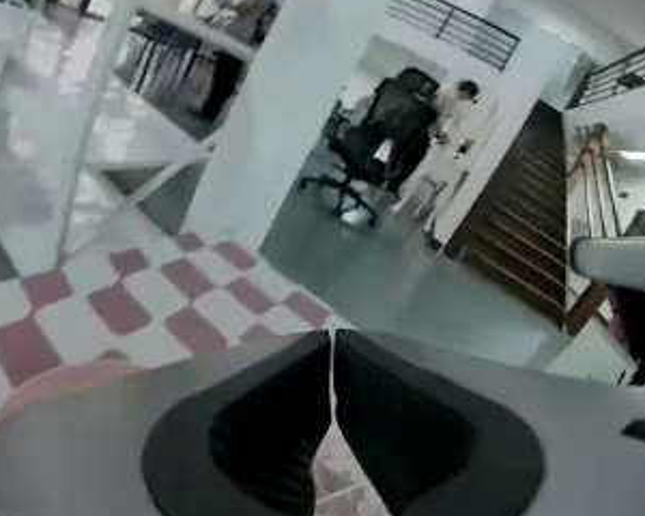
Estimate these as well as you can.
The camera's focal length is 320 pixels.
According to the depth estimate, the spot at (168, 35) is 2.9 m from the camera.
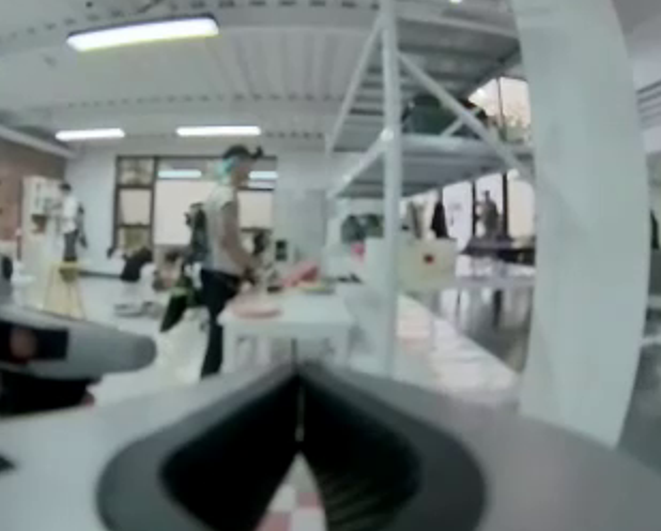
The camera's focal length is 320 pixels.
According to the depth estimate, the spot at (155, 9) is 1.8 m from the camera.
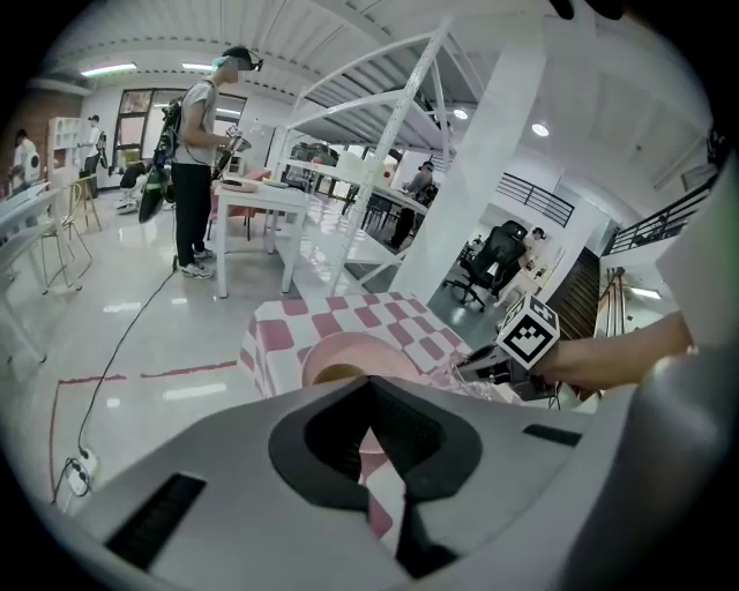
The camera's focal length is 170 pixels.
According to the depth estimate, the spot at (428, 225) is 0.9 m from the camera.
